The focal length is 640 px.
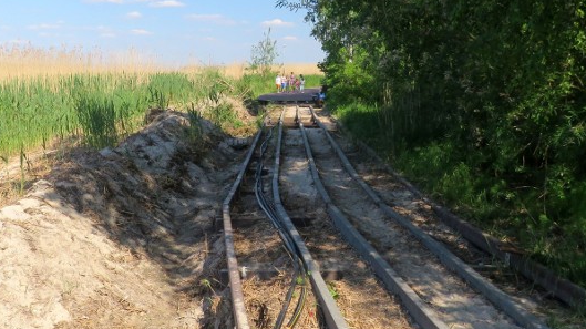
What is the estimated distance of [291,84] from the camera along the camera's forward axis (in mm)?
44495

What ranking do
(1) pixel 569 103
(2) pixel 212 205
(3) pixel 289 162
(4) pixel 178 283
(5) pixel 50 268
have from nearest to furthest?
(5) pixel 50 268, (4) pixel 178 283, (1) pixel 569 103, (2) pixel 212 205, (3) pixel 289 162

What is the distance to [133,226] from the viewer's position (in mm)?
8008

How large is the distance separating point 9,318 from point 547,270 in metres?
4.86

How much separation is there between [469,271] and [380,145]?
8.93 m

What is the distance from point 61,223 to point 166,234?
2.11 m

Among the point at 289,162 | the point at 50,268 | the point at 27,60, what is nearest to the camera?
the point at 50,268

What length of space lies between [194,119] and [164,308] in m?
9.31

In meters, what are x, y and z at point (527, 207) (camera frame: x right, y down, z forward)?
(3.12, 0.58, 8.71)

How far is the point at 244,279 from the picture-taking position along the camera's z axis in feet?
20.9

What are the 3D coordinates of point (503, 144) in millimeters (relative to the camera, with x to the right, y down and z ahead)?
(2972, -274, 9297)

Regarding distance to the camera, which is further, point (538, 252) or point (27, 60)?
point (27, 60)

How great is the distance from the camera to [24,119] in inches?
450

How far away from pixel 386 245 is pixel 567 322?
9.27 ft

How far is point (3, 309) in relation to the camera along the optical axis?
4747mm

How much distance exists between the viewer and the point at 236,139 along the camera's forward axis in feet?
57.6

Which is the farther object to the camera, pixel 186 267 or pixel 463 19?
pixel 463 19

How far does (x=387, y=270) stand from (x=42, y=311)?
324cm

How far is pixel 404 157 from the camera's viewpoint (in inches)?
512

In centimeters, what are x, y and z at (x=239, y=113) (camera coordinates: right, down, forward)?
(-209, -198, 2520)

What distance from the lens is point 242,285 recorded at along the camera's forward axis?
6.11 m

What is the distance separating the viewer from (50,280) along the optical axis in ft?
17.7

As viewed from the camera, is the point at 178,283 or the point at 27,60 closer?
the point at 178,283
